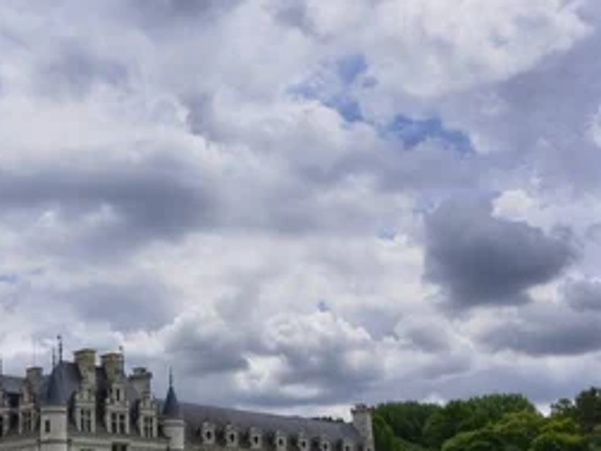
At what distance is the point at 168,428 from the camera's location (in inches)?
2091

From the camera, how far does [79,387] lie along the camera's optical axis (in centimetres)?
4892

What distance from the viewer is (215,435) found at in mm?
57305

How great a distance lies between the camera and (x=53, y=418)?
47017mm

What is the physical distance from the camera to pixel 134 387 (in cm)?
5227

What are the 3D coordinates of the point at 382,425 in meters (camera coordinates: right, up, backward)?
(5.97, -14.73, -77.95)

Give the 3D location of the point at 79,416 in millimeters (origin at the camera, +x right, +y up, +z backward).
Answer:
(-10317, -8932, -48162)

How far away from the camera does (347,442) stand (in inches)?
2577

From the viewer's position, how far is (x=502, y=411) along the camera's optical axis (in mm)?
78731

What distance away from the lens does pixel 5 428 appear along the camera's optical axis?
4916 cm

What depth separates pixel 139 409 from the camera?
169 feet
